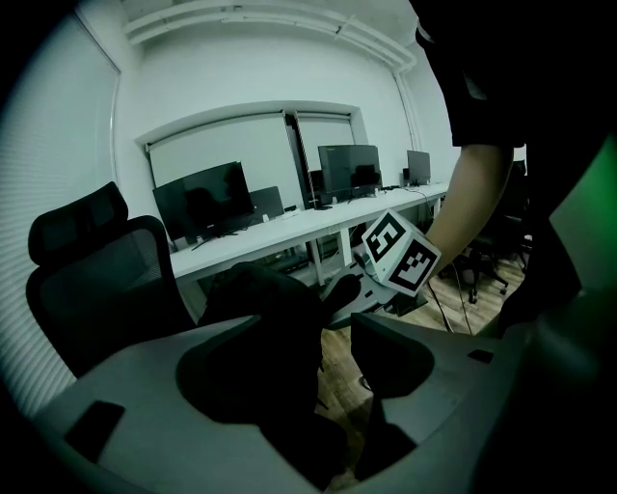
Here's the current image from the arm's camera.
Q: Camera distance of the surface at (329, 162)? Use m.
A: 1.076 m
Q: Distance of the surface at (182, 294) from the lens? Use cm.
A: 101.6 cm
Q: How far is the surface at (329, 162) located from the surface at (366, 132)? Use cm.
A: 98.3 cm
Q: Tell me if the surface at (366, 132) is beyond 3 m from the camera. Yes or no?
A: No
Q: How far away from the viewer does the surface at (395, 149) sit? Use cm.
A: 170.6 cm
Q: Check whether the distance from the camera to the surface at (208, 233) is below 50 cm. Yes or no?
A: No
